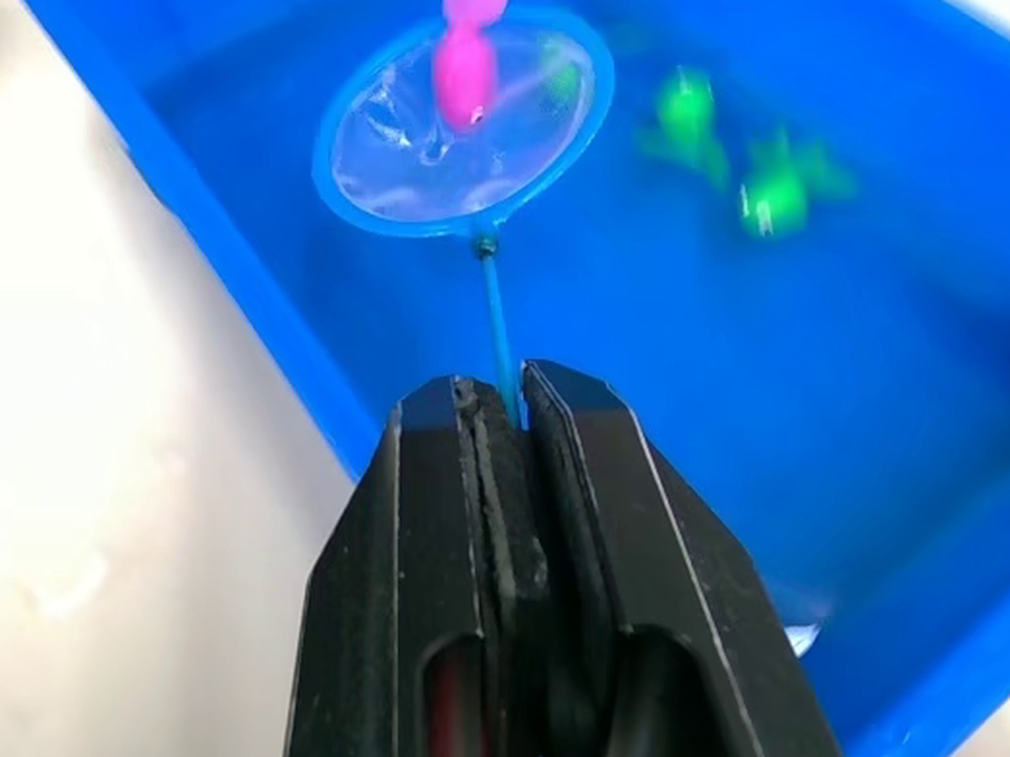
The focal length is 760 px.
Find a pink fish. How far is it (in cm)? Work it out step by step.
Location: (468, 64)
Edges: (441, 38), (493, 47)
Size in the image = √((493 - 441)² + (47 - 38)²) = 53 px
Real size ≈ 1.3 cm
Depth = focal length · real size / size in the image = 760 · 1.3 / 53 = 18.6 cm
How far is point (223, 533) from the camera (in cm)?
21.9
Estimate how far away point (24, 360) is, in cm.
25.3
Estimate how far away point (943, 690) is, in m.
0.12
